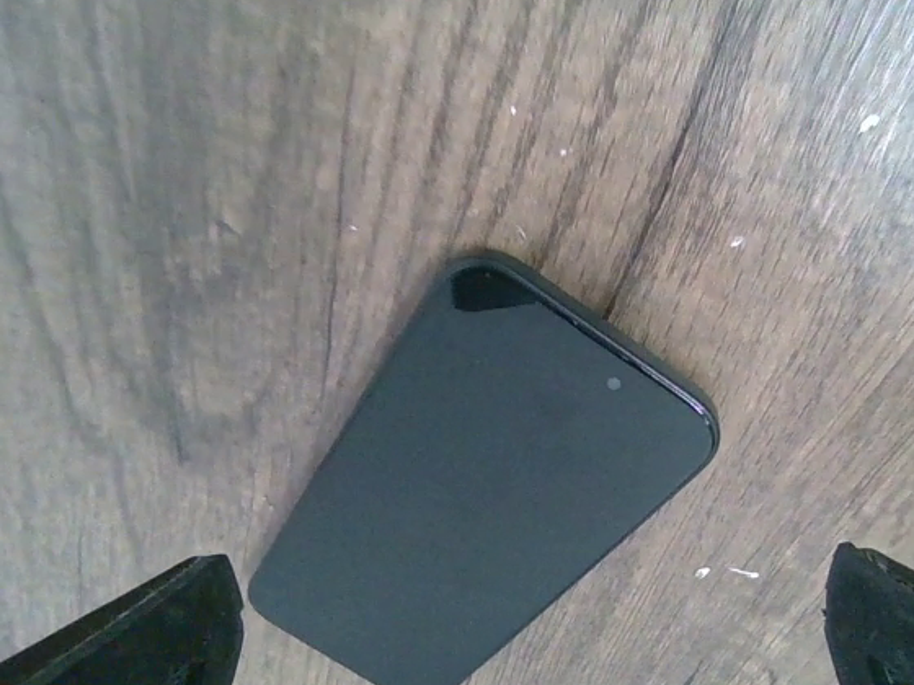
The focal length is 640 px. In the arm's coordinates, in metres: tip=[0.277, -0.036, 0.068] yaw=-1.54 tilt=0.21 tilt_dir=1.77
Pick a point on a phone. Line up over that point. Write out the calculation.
Phone: pixel (516, 436)
Spot straight below the gripper: (581, 413)
Gap right in the image ≈ -0.015 m
Gap up in the image ≈ -0.008 m
Image right, in the arm's axes = (cos(yaw), sin(yaw)) = (cos(-1.54), sin(-1.54)) = (0.031, -1.000)
Image up, in the arm's axes = (-sin(yaw), cos(yaw)) = (1.000, 0.031)
Move = gap right × image right + gap up × image up = -0.015 × (0.031, -1.000) + (-0.008) × (1.000, 0.031) = (-0.008, 0.015) m
Target = tip + move = (0.277, -0.036) + (-0.008, 0.015) = (0.269, -0.021) m
Distance to move = √((-0.008)² + 0.015²) = 0.017 m
Lined up before moving (within 0.02 m)? 0.017 < 0.02, so yes
